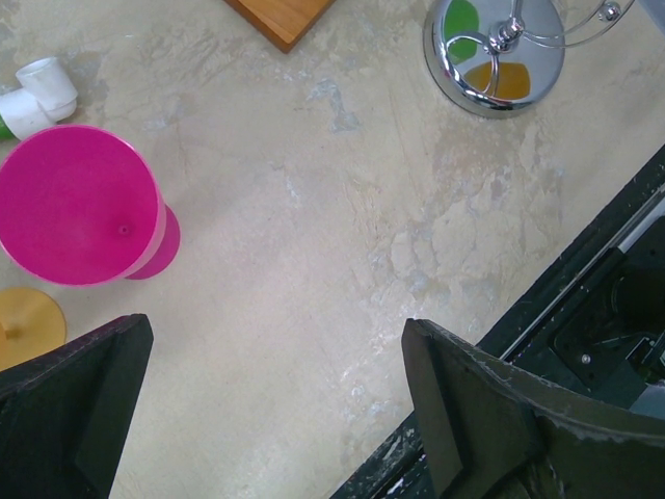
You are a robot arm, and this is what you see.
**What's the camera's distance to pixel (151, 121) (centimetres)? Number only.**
38.6

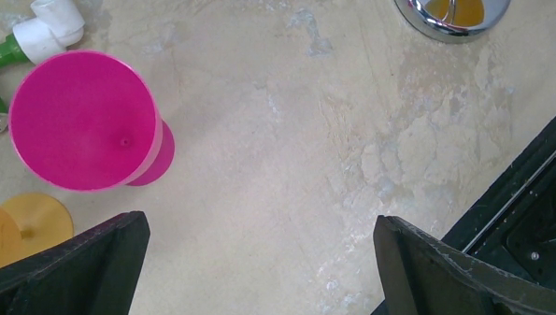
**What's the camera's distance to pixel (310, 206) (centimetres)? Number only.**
42.1

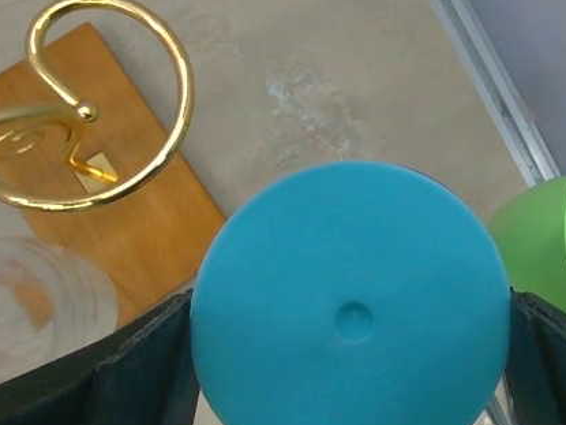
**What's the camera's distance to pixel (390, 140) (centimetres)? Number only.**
48.7

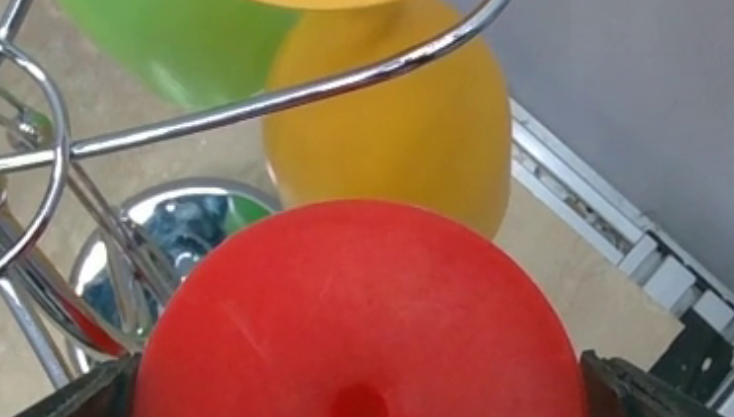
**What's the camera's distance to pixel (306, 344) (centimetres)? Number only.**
12.7

